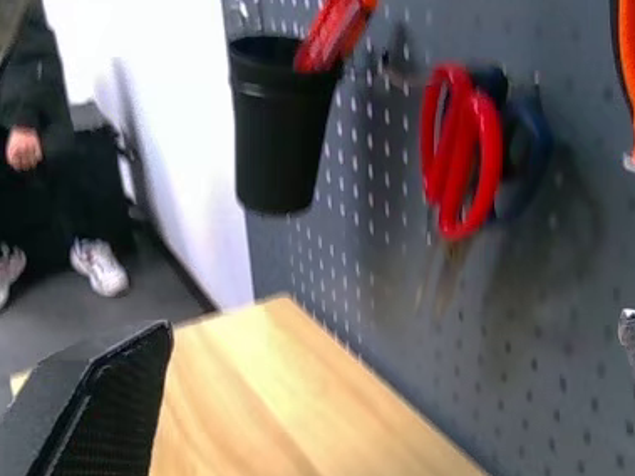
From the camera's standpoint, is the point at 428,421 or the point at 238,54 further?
the point at 428,421

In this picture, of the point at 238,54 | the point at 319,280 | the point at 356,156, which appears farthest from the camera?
the point at 319,280

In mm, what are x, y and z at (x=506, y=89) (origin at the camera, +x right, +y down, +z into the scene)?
(95, -74, 334)

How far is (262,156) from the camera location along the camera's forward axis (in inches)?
18.67

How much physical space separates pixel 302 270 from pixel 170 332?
2.048 ft

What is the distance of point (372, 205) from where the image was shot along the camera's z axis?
1.788ft

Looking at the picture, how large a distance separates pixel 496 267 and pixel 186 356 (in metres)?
0.344

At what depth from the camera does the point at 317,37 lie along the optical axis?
427 millimetres

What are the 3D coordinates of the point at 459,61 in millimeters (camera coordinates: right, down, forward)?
(86, -106, 403)

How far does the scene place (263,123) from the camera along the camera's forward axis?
0.459 m

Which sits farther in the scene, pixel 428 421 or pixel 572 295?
pixel 428 421

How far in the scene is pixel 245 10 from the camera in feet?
2.225

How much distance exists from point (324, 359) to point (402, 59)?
295 millimetres

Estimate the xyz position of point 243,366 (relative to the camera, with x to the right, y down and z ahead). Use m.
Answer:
(-0.069, 0.121, 0.618)

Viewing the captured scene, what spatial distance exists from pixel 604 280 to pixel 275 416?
30.7cm

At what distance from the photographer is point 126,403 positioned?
0.268ft

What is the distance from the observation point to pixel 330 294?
2.188 feet

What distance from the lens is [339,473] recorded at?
0.481 metres

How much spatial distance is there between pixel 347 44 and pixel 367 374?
0.991ft

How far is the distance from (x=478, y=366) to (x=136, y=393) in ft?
1.350

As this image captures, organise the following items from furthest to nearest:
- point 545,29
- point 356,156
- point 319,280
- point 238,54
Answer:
point 319,280, point 356,156, point 238,54, point 545,29

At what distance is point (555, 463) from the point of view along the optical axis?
0.413 metres

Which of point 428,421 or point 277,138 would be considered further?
point 428,421
